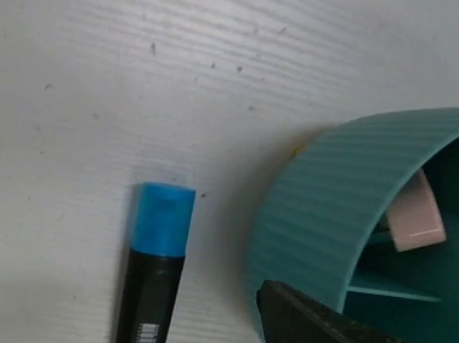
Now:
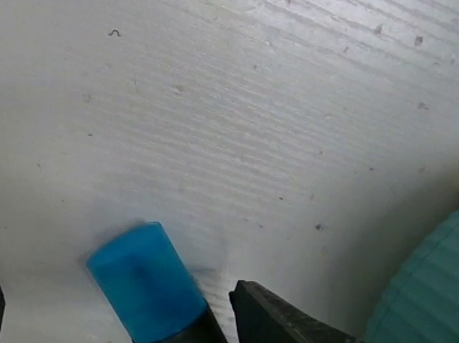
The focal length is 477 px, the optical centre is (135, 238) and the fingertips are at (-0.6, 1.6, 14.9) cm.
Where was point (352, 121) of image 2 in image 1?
[209, 123]
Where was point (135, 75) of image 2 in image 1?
[66, 111]
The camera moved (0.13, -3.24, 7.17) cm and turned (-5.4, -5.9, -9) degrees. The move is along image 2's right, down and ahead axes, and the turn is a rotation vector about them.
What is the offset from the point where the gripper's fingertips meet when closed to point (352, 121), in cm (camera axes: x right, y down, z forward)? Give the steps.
Match in image 1: (209, 123)
Lens distortion: small
Corrected for the turn = (209, 123) rotated by (5.4, 5.9, 9) degrees = (285, 89)
Shift in x = 285 - 352 = -67 px
Pixels from centre = 285 - 135 = 150 px
Depth = (focal length * move right - pixels from centre * move ahead) / shift = (477 * 0.13 - 150 * 7.17) / (-67) = (62.01 - 1075.5) / (-67) = -1013.49 / (-67) = 15.1 cm
Right of the camera = (x - centre x) * depth / focal length = (352 - 135) * 15.1 / 477 = 6.9 cm
Down from the camera = (y - centre y) * depth / focal length = (121 - 238) * 15.1 / 477 = -3.7 cm
Offset = (right, down, depth) - fingertips = (6.9, -3.7, 15.1) - (-0.6, 1.6, 14.9) = (7.5, -5.3, 0.2) cm
Would closing now pinch that exact spot? no
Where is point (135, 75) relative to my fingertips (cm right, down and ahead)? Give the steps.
Match in image 1: (66, 111)
Lens distortion: small
Corrected for the turn = (66, 111) rotated by (5.4, 5.9, 9) degrees = (139, 57)
Shift in y = 57 - 75 = -18 px
Pixels from centre = 57 - 238 = -181 px
Depth = (focal length * move down - pixels from centre * move ahead) / shift = (477 * (-3.24) - (-181) * 7.17) / (-18) = (-1545.48 - (-1297.77)) / (-18) = -247.71 / (-18) = 13.8 cm
Right of the camera = (x - centre x) * depth / focal length = (135 - 135) * 13.8 / 477 = 0.0 cm
Down from the camera = (y - centre y) * depth / focal length = (75 - 238) * 13.8 / 477 = -4.7 cm
Offset = (right, down, depth) - fingertips = (0.0, -4.7, 13.8) - (-0.6, 1.6, 14.9) = (0.6, -6.3, -1.1) cm
Would closing now pinch that exact spot? no
